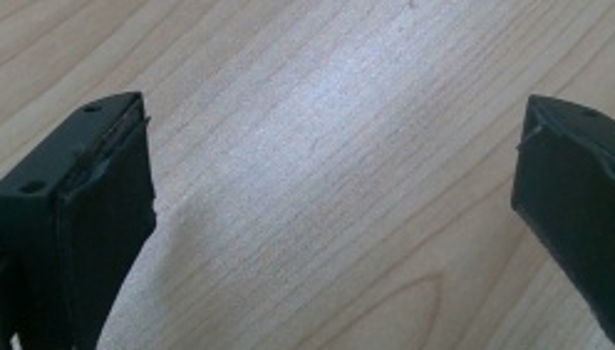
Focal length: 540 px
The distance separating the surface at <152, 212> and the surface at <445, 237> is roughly 7 cm.
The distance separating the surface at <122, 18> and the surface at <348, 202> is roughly 8 cm.
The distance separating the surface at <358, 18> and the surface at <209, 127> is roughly 5 cm.
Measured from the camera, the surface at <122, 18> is 14 cm away.
